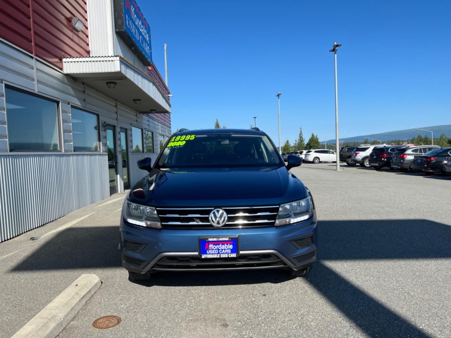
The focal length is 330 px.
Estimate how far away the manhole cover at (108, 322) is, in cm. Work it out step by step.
Edges: (92, 324), (121, 320)
True size ≈ 24.3 cm
Apparent size = √((121 − 92)² + (324 − 320)²) = 29 px
Distance from the camera = focal length × true size / apparent size = 330 × 24.3 / 29 = 276.5 cm
